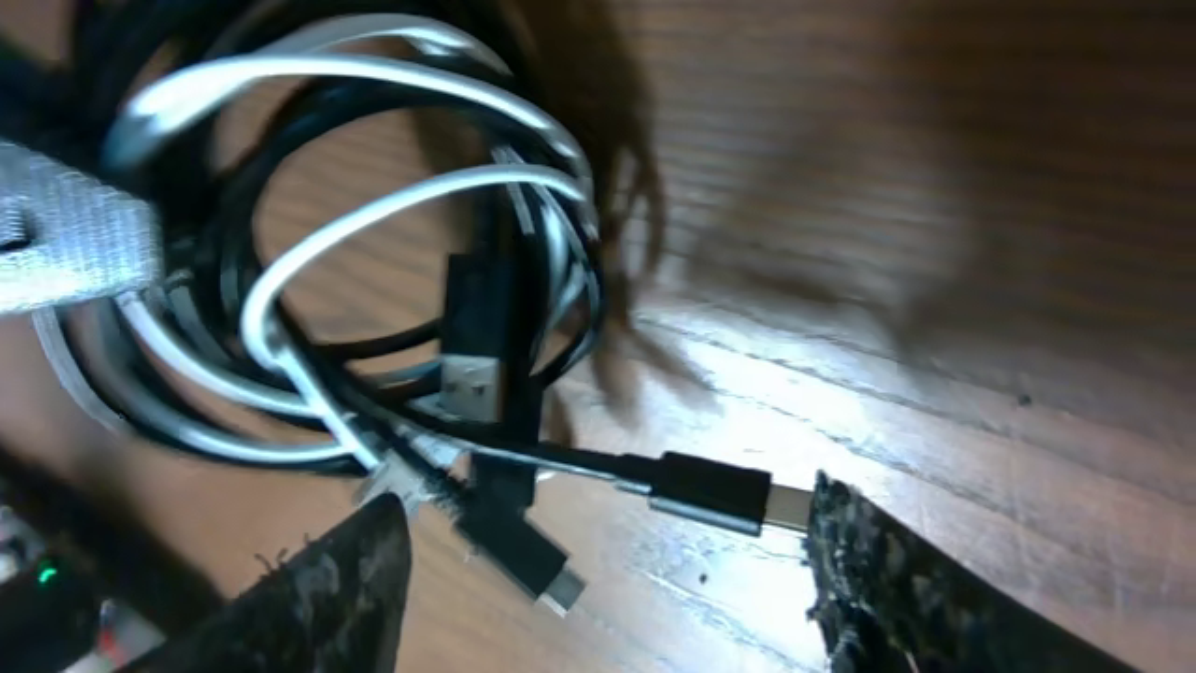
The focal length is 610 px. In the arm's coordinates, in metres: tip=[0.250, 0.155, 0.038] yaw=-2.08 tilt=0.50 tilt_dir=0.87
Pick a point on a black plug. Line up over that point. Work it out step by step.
Black plug: at (709, 494)
Where the gripper would land: (700, 422)
Error right in the picture ≈ 0.014 m
Error up in the picture ≈ 0.006 m, ignoring height (the point only appears below the landing spot because of the viewpoint)
Picture right, in the arm's axes = (cos(yaw), sin(yaw)) = (cos(-2.08), sin(-2.08)) = (-0.487, -0.873)
Picture up, in the arm's axes = (-sin(yaw), cos(yaw)) = (0.873, -0.487)
Move = error right × picture right + error up × picture up = 0.014 × (-0.487, -0.873) + 0.006 × (0.873, -0.487) = (-0.002, -0.015) m
Target = tip + move = (0.250, 0.155) + (-0.002, -0.015) = (0.248, 0.140) m
Length of the move = √((-0.002)² + (-0.015)²) = 0.015 m
Already lined up (within 0.02 m)? 0.015 < 0.02, so yes
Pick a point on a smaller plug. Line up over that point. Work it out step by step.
Smaller plug: at (544, 567)
Where the gripper would land: (700, 422)
Error right in the picture ≈ -0.012 m
Error up in the picture ≈ -0.011 m
Picture right, in the arm's axes = (cos(yaw), sin(yaw)) = (cos(-2.08), sin(-2.08)) = (-0.487, -0.873)
Picture up, in the arm's axes = (-sin(yaw), cos(yaw)) = (0.873, -0.487)
Move = error right × picture right + error up × picture up = -0.012 × (-0.487, -0.873) + (-0.011) × (0.873, -0.487) = (-0.004, 0.016) m
Target = tip + move = (0.250, 0.155) + (-0.004, 0.016) = (0.246, 0.171) m
Length of the move = √((-0.004)² + 0.016²) = 0.016 m
Already lined up (within 0.02 m)? 0.016 < 0.02, so yes
